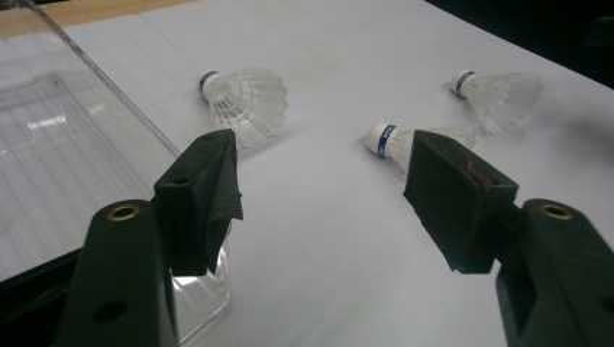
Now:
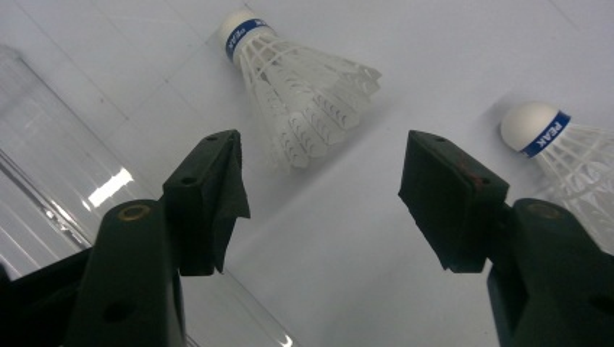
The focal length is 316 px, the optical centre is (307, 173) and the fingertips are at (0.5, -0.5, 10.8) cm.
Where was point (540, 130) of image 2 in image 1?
[381, 133]
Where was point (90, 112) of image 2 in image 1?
[93, 111]
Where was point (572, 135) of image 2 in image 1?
[398, 134]
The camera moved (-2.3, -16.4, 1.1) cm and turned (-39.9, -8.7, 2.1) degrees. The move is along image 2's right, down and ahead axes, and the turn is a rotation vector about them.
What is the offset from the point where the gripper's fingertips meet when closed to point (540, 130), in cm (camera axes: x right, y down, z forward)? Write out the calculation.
Match in image 1: (381, 133)
Lens distortion: small
Corrected for the turn = (381, 133) rotated by (39.9, 8.7, -2.1) degrees = (479, -189)
Shift in y = -189 − 130 = -319 px
Pixels from centre = -189 − 173 = -362 px
Depth = (focal length × move down − pixels from centre × move ahead) / shift = (316 × (-16.4) − (-362) × 1.1) / (-319) = (-5182.4 − (-398.2)) / (-319) = -4784.2 / (-319) = 15.0 cm
Right of the camera ≈ 11.2 cm
Down from the camera ≈ -2.1 cm
From the fingertips = (right, down, depth) − fingertips = (11.2, -2.1, 15.0) − (0.5, -0.5, 10.8) = (10.7, -1.6, 4.2) cm
Between the fingers? no
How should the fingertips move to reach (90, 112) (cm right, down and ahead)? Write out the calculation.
Match in image 1: (93, 111)
Lens distortion: small
Corrected for the turn = (93, 111) rotated by (39.9, 8.7, -2.1) degrees = (67, -173)
Shift in y = -173 − 112 = -285 px
Pixels from centre = -173 − 173 = -346 px
Depth = (focal length × move down − pixels from centre × move ahead) / shift = (316 × (-16.4) − (-346) × 1.1) / (-285) = (-5182.4 − (-380.6)) / (-285) = -4801.8 / (-285) = 16.8 cm
Right of the camera ≈ -11.7 cm
Down from the camera ≈ -3.3 cm
From the fingertips = (right, down, depth) − fingertips = (-11.7, -3.3, 16.8) − (0.5, -0.5, 10.8) = (-12.2, -2.8, 6.0) cm
Between the fingers? no
